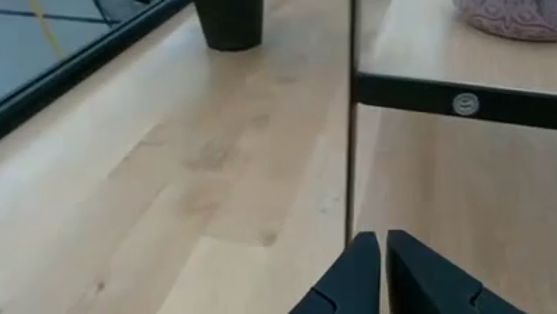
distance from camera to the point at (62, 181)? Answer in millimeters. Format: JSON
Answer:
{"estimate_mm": 353}
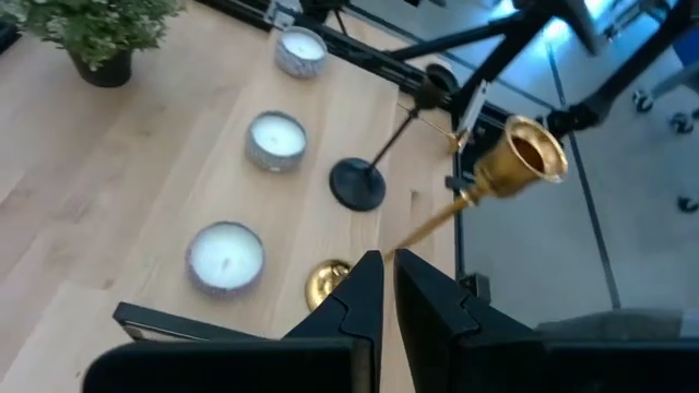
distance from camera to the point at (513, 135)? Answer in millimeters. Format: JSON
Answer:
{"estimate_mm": 155}
